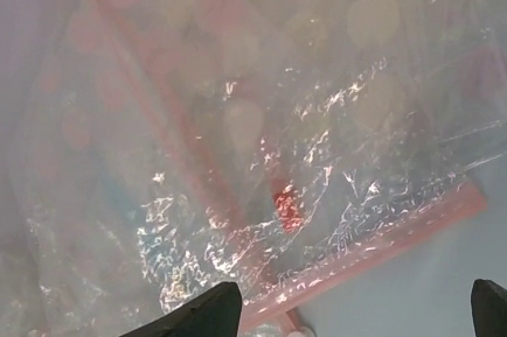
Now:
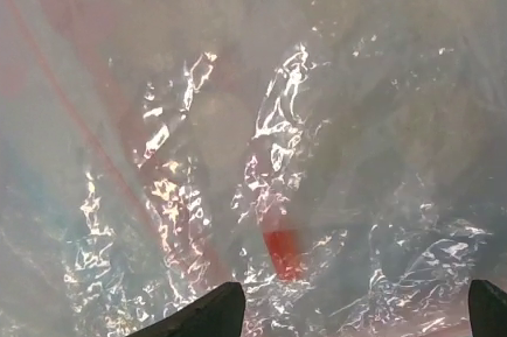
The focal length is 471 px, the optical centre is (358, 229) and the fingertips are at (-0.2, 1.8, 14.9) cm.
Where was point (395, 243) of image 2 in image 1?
[357, 183]
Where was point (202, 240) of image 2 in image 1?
[230, 198]
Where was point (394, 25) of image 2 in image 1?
[347, 45]
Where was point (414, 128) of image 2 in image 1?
[363, 106]
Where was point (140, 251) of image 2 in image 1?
[189, 209]
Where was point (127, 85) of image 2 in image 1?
[186, 98]
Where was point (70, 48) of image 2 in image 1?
[152, 78]
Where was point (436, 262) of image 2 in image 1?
[385, 194]
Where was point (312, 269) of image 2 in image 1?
[304, 210]
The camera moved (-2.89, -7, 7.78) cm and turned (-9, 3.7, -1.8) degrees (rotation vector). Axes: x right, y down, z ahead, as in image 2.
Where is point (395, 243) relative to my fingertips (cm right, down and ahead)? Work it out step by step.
Same point in image 1: (357, 183)
Lens distortion: small
Without the rotation = (357, 183) rotated by (9, -3.7, 1.8) degrees = (329, 106)
Parallax in y = 106 - 243 = -137 px
Pixels from centre = 106 - 229 = -123 px
Depth = (focal length * move down - pixels from centre * move ahead) / parallax = (471 * (-7) - (-123) * 7.78) / (-137) = (-3297 - (-956.94)) / (-137) = -2340.06 / (-137) = 17.1 cm
Right of the camera = (x - centre x) * depth / focal length = (395 - 358) * 17.1 / 471 = 1.3 cm
Down from the camera = (y - centre y) * depth / focal length = (243 - 229) * 17.1 / 471 = 0.5 cm
Offset = (right, down, depth) - fingertips = (1.3, 0.5, 17.1) - (-0.2, 1.8, 14.9) = (1.5, -1.3, 2.2) cm
Would closing now pinch that exact spot? no
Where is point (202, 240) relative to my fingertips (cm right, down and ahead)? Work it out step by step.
Same point in image 1: (230, 198)
Lens distortion: small
Without the rotation = (230, 198) rotated by (9, -3.7, 1.8) degrees = (195, 116)
Parallax in y = 116 - 240 = -124 px
Pixels from centre = 116 - 229 = -113 px
Depth = (focal length * move down - pixels from centre * move ahead) / parallax = (471 * (-7) - (-113) * 7.78) / (-124) = (-3297 - (-879.14)) / (-124) = -2417.86 / (-124) = 19.5 cm
Right of the camera = (x - centre x) * depth / focal length = (202 - 358) * 19.5 / 471 = -6.5 cm
Down from the camera = (y - centre y) * depth / focal length = (240 - 229) * 19.5 / 471 = 0.5 cm
Offset = (right, down, depth) - fingertips = (-6.5, 0.5, 19.5) - (-0.2, 1.8, 14.9) = (-6.3, -1.3, 4.6) cm
Would closing now pinch that exact spot? no
